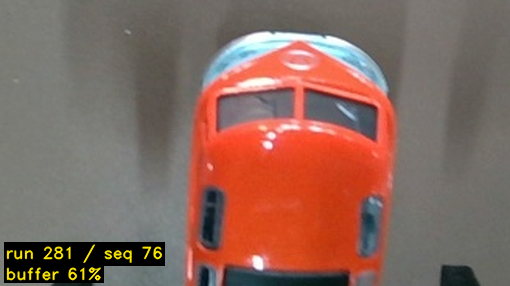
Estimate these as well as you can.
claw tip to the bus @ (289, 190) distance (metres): 0.05
